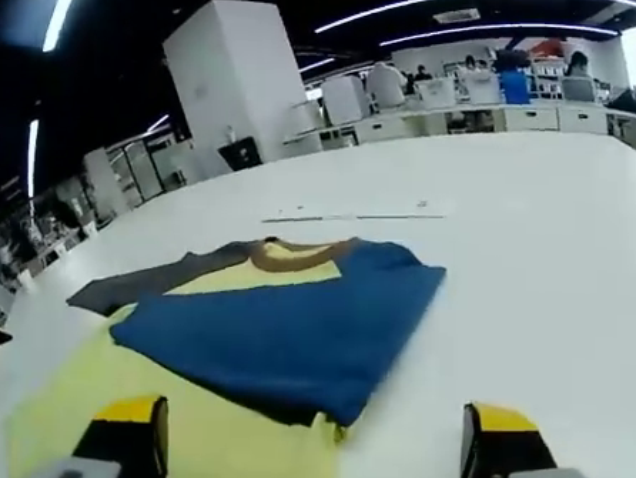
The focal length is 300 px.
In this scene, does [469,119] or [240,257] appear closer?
[240,257]

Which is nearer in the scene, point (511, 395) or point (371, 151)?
point (511, 395)

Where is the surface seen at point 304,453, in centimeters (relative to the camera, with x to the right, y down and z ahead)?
(-0.6, 10.1, 11.6)

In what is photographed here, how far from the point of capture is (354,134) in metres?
2.336

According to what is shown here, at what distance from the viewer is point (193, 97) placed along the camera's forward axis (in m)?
2.887

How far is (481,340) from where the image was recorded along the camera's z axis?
0.158 metres

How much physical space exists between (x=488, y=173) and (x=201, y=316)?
0.456 m

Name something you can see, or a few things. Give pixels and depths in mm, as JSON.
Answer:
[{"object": "garment", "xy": [287, 327], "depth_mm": 213}, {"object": "template", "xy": [351, 210], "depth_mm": 424}, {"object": "bench", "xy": [551, 270], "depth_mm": 188}, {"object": "tan collar", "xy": [301, 253], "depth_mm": 327}, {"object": "grey sleeve", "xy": [144, 284], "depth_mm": 389}]

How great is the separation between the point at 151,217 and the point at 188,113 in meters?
2.609

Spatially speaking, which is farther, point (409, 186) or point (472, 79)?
point (472, 79)

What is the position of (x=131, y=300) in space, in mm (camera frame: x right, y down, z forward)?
(-256, 80, 350)

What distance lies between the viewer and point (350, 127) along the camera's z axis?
2.300 meters

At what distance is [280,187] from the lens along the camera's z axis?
711 millimetres

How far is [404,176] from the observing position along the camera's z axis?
51.8cm

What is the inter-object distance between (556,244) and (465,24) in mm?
6803

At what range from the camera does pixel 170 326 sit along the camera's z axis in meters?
0.257

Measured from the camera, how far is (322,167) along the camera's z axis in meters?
0.793

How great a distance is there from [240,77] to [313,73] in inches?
148.66
